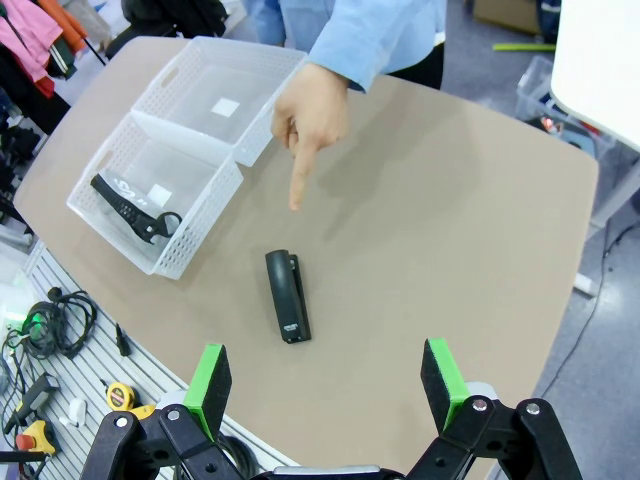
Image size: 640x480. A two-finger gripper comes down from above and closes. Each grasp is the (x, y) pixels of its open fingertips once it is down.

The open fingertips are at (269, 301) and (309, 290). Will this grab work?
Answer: Yes

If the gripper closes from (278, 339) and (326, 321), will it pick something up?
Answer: No

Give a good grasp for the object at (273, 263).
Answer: [[271, 300], [308, 292]]

